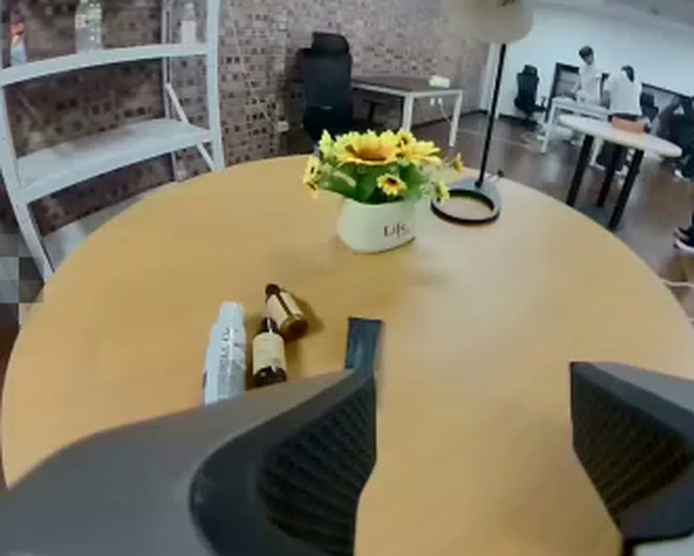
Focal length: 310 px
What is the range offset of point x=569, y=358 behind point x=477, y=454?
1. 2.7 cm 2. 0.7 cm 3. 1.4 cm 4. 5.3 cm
4
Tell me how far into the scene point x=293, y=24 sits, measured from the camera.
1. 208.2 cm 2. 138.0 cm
1
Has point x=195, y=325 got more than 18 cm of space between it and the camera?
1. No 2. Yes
2
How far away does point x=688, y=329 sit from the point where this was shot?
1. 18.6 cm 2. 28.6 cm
2
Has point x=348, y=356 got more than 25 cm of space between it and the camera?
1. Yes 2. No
1
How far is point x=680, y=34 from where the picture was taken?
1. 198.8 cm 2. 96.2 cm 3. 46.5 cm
1
